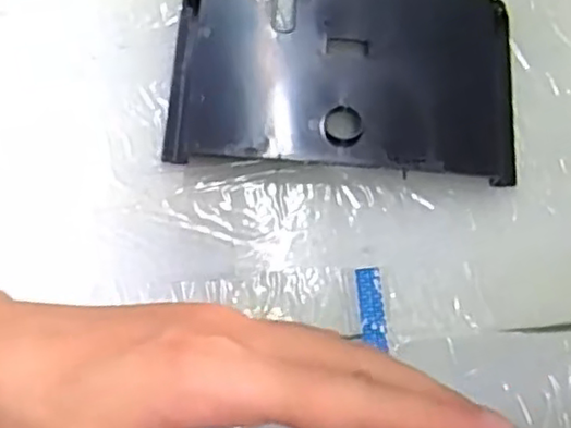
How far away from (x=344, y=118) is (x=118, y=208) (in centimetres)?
12.7

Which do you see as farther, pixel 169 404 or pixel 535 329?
pixel 535 329

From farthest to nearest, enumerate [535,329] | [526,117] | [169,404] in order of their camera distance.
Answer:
[526,117]
[535,329]
[169,404]

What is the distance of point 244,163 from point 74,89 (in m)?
0.105

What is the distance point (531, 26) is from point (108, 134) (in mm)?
247

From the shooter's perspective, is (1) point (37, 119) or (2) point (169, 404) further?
(1) point (37, 119)

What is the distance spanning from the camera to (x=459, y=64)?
1.308ft

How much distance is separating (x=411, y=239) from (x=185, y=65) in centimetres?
15.3

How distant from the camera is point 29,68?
16.01 inches

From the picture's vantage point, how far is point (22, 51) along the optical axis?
1.347 feet

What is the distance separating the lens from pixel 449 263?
1.219ft

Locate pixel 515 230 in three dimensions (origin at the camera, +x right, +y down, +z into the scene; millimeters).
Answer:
(120, 8, 380)

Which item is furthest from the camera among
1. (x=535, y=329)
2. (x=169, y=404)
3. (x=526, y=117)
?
(x=526, y=117)

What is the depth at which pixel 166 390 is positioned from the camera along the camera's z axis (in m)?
0.186

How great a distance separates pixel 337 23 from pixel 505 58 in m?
0.096

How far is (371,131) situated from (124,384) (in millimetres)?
228

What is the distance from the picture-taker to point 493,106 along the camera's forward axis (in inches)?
15.59

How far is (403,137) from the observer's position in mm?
378

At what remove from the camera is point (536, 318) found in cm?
36.6

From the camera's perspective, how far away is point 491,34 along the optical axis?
1.349 ft

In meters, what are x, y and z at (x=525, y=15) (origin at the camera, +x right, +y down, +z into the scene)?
(0.140, -0.115, 0.426)

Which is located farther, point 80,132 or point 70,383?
point 80,132

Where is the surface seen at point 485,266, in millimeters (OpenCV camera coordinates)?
(102, 27, 372)
